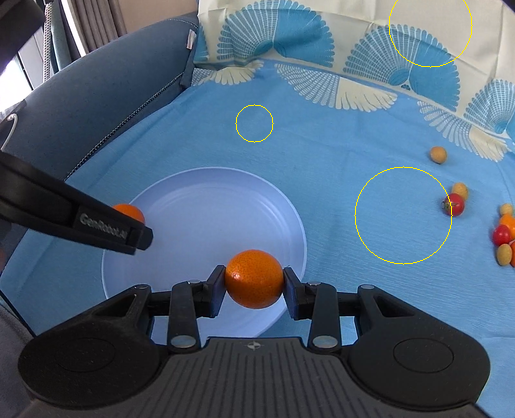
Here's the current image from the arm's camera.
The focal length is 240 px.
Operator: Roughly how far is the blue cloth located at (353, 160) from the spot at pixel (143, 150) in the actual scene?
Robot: 29.8 cm
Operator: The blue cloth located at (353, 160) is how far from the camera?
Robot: 29.5 cm
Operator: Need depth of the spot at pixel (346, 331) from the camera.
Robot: 17.1 cm
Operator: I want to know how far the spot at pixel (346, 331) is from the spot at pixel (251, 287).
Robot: 10.9 cm
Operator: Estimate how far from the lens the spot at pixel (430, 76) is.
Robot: 33.9 cm
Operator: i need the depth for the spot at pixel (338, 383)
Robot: 4.1 cm
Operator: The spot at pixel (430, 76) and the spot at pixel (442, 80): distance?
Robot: 2.9 cm
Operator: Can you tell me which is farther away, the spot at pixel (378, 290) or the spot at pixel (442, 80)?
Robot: The spot at pixel (442, 80)
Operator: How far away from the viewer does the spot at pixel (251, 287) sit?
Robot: 11.8 cm
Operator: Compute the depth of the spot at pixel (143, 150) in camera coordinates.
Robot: 32.2 cm
